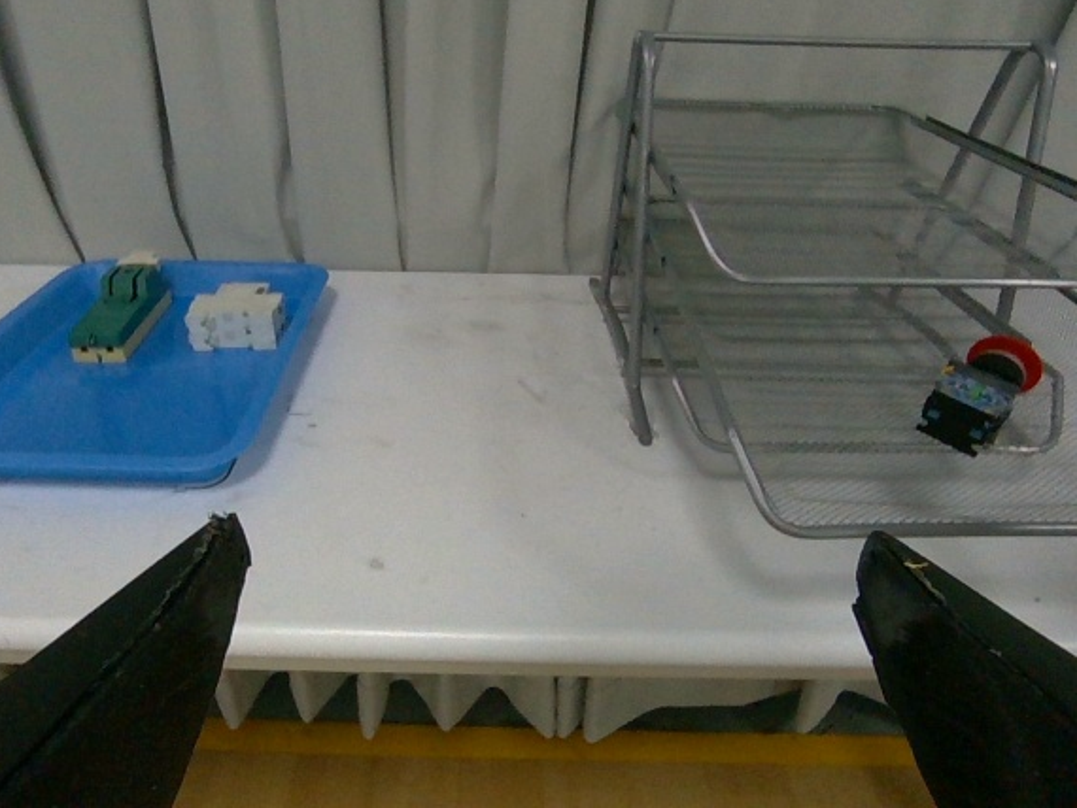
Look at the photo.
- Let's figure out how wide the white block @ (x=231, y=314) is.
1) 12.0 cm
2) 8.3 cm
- 2
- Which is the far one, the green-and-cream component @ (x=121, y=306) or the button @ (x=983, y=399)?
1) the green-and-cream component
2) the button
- 1
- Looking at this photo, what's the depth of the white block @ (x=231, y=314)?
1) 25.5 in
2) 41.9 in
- 1
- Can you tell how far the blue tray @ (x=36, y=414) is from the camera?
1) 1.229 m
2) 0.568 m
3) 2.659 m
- 2
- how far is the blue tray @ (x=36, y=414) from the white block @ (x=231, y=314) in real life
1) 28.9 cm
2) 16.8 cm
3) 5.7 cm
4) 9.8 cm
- 2
